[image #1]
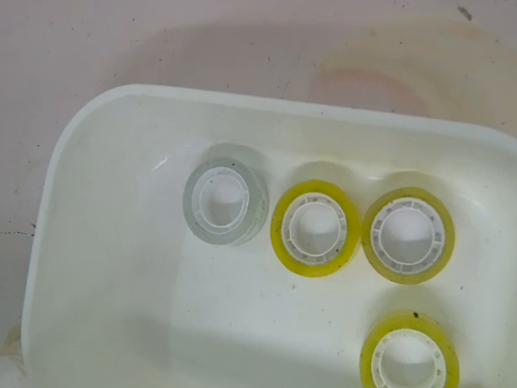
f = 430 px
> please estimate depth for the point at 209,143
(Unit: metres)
0.273m.
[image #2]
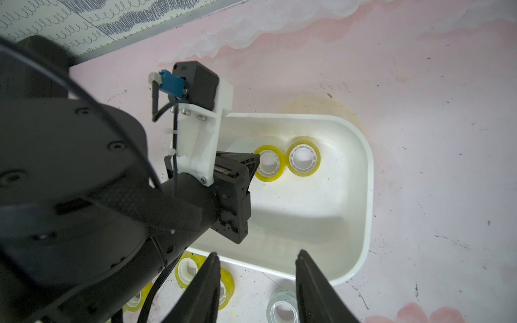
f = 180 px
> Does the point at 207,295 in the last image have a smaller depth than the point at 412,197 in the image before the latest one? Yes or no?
Yes.
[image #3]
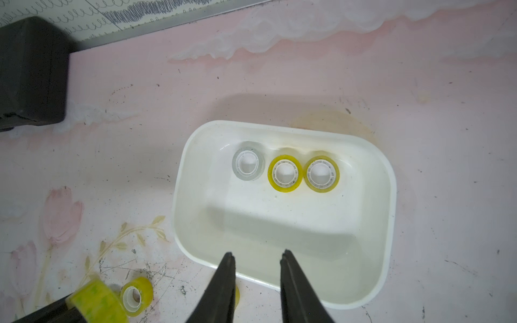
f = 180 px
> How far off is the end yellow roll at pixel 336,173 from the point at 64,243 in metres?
0.506m.
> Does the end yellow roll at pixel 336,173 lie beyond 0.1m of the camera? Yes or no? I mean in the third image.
Yes.
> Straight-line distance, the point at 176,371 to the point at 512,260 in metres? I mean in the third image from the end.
0.204m.
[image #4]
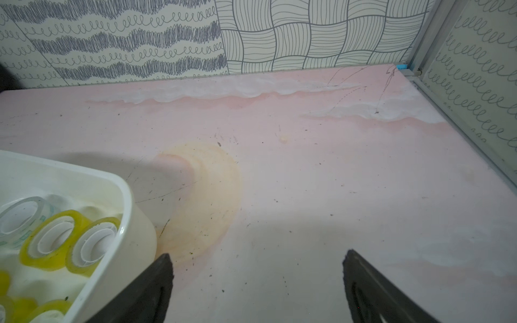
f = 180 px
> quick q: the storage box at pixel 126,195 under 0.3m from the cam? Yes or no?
Yes.
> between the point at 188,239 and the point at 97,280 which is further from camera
The point at 188,239.
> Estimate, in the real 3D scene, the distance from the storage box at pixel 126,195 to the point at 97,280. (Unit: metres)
0.052m.
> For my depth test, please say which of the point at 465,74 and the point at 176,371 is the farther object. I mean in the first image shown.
The point at 176,371.
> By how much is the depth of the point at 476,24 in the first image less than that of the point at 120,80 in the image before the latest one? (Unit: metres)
0.133m.
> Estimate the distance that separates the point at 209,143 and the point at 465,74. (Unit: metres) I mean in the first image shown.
0.152m.
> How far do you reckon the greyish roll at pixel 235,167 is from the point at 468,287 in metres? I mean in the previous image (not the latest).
0.314m.
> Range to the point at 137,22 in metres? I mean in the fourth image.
0.373m.
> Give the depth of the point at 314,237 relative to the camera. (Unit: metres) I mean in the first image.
0.246m.
